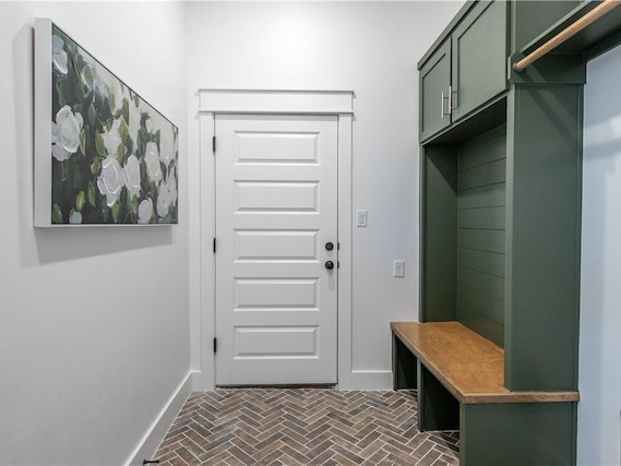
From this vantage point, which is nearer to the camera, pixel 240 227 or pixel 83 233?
pixel 83 233

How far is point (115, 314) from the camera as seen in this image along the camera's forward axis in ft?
4.85

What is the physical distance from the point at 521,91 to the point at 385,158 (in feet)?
3.86

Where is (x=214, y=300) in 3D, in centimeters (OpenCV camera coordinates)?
(-76, 53, 262)

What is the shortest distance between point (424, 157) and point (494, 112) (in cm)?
76

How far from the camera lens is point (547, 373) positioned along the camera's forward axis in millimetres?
1581

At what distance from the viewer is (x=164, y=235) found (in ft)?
6.87

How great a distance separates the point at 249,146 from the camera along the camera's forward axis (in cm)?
259

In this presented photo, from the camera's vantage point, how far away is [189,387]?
254 cm

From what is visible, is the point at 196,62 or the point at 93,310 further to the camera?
the point at 196,62

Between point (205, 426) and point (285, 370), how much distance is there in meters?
0.71

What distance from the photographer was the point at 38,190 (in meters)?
0.99

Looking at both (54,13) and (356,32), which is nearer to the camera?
(54,13)

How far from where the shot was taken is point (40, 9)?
3.40ft

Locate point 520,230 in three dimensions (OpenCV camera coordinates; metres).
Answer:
(0.94, -0.01, 1.57)

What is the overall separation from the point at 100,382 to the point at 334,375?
175cm

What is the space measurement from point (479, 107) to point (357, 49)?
123 cm

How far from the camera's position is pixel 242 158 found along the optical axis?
260cm

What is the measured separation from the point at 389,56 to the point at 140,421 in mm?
2932

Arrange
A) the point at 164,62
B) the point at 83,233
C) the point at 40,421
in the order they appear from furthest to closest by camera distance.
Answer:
the point at 164,62 > the point at 83,233 > the point at 40,421

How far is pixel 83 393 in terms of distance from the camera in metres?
1.25

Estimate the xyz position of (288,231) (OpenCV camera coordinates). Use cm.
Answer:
(-18, -1, 264)

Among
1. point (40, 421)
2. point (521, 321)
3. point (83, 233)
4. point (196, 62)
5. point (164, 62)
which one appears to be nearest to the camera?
point (40, 421)
